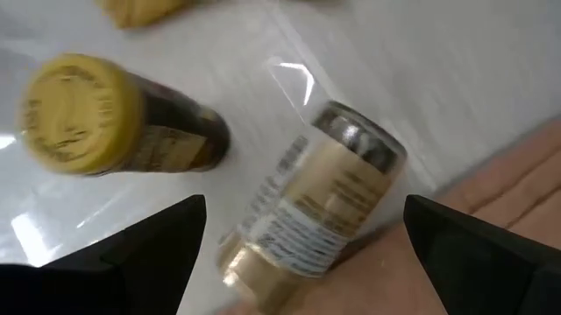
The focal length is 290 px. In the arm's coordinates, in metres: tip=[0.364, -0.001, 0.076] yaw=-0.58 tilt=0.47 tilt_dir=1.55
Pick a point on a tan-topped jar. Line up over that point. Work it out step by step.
Tan-topped jar: pixel (312, 206)
Going straight down, the gripper lands at: (317, 202)
Offset right in the picture ≈ -0.003 m
Offset up in the picture ≈ -0.002 m
Picture right, in the arm's axes = (cos(yaw), sin(yaw)) = (cos(-0.58), sin(-0.58)) = (0.836, -0.548)
Picture up, in the arm's axes = (-sin(yaw), cos(yaw)) = (0.548, 0.836)
Move = offset right * picture right + offset up * picture up = -0.003 * (0.836, -0.548) + (-0.002) * (0.548, 0.836) = (-0.004, 0.000) m
Goal = tip + move = (0.364, -0.001) + (-0.004, 0.000) = (0.360, -0.001) m
Distance to move = sqrt((-0.004)^2 + 0.000^2) = 0.004 m
Lined up to begin with (within 0.02 m)? 0.004 < 0.02, so yes
